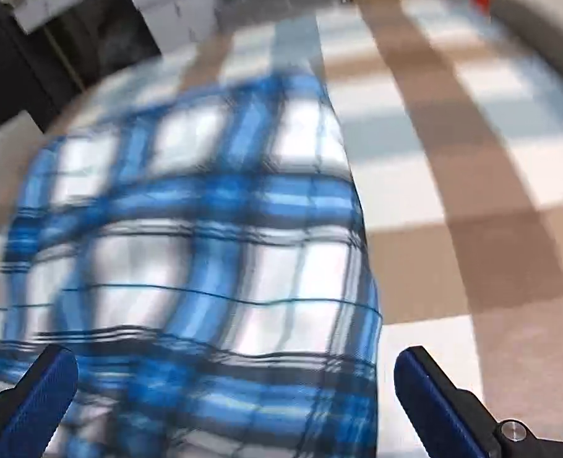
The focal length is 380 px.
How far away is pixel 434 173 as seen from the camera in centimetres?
24.7

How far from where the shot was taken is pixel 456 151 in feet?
0.834

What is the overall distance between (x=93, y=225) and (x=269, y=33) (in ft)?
1.417

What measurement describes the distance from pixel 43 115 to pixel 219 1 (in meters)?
1.262

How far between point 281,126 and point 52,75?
2057mm

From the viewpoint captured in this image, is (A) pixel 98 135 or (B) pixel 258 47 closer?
(A) pixel 98 135

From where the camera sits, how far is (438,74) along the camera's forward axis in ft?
1.070

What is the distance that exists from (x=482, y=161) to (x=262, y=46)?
1.159 feet

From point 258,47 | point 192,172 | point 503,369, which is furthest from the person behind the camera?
point 258,47

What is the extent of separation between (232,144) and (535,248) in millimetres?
187

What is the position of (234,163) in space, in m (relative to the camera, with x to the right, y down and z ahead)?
(-0.025, -0.036, 0.204)

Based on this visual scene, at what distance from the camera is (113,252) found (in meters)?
0.192

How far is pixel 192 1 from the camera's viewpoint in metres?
1.423

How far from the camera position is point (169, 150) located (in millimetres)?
222

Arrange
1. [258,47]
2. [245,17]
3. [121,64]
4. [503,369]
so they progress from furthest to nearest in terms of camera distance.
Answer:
1. [121,64]
2. [245,17]
3. [258,47]
4. [503,369]

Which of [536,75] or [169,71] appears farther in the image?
[169,71]

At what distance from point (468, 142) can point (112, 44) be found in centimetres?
192.3

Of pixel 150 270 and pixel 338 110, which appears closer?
pixel 150 270

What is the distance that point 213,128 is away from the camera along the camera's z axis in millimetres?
221

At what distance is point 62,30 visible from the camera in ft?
5.175

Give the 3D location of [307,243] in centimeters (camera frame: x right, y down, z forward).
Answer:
(1.2, 0.7, 17.6)

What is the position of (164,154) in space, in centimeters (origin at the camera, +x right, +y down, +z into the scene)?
(-7.1, -4.6, 22.1)

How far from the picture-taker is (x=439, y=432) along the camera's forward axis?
0.077 meters
